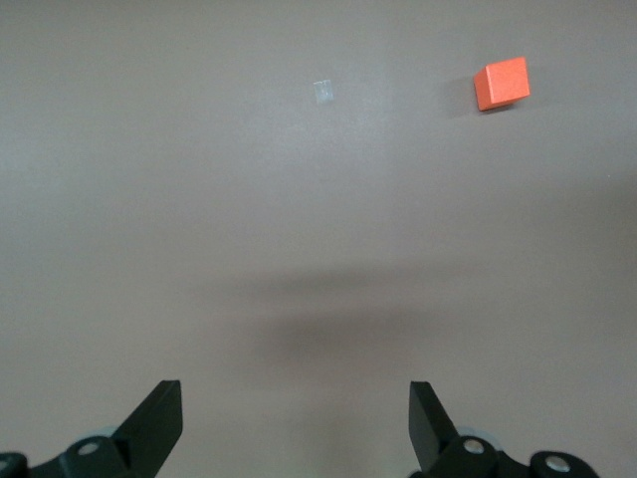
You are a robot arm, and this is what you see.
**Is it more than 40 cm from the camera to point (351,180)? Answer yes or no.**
yes

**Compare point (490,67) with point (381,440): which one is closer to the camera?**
point (490,67)

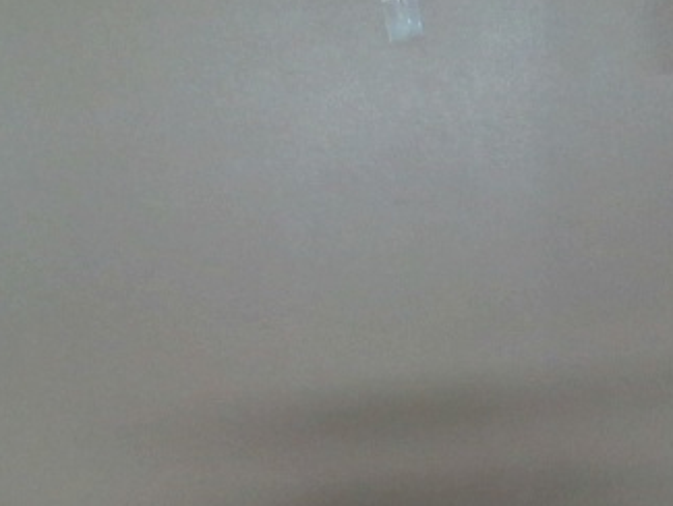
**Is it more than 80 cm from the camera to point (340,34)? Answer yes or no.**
no

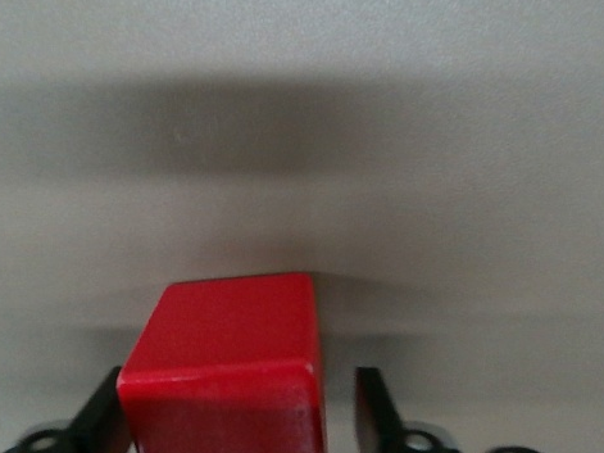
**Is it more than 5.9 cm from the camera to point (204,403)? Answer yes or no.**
yes

